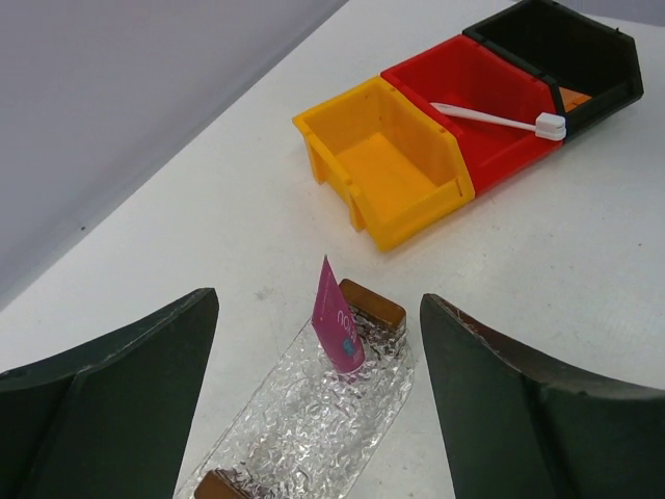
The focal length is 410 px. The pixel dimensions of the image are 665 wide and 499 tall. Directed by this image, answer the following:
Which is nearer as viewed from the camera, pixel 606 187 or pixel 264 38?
pixel 606 187

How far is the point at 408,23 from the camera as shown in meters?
0.663

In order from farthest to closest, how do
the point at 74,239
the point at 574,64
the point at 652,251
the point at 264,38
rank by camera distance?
the point at 264,38, the point at 74,239, the point at 574,64, the point at 652,251

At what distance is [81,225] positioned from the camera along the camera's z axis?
558 mm

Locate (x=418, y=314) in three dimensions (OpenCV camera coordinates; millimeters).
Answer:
(86, 59, 399)

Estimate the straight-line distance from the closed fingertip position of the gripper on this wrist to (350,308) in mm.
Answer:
183

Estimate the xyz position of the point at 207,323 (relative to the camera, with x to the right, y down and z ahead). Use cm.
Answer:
(-4.2, 2.4, 14.0)

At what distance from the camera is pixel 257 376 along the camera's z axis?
0.391 meters

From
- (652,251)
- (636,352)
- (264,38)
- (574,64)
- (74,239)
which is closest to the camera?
(636,352)

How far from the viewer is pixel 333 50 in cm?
65.5

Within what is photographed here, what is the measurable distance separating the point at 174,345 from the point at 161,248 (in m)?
0.415

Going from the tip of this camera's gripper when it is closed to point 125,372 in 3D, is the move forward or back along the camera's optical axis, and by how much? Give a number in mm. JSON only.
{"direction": "back", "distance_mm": 64}

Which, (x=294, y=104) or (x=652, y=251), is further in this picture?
(x=294, y=104)

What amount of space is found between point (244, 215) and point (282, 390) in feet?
0.721

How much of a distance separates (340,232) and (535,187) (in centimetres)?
22.4

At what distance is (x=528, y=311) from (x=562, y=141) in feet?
0.652

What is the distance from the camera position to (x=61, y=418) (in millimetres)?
66

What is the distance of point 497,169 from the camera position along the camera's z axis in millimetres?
430

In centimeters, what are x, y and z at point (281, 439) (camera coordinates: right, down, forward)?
(-4.3, 16.2, 35.5)

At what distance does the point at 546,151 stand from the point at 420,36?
1.043 feet

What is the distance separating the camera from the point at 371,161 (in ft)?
1.675

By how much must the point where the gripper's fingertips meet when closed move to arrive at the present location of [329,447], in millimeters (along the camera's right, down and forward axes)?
(5, 147, 196)

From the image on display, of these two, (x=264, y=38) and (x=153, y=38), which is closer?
(x=153, y=38)

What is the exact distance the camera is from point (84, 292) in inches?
18.70

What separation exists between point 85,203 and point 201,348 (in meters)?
0.522

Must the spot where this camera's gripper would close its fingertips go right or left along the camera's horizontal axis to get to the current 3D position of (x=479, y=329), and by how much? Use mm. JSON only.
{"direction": "right", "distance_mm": 43}

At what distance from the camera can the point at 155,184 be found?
0.553 metres
